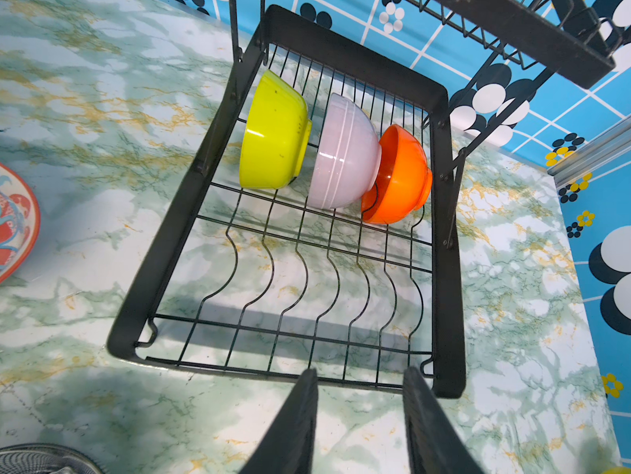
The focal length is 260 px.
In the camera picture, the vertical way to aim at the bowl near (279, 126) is up.
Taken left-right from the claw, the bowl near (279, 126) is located 7 centimetres to the left.
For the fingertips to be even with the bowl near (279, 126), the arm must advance 19 centimetres.
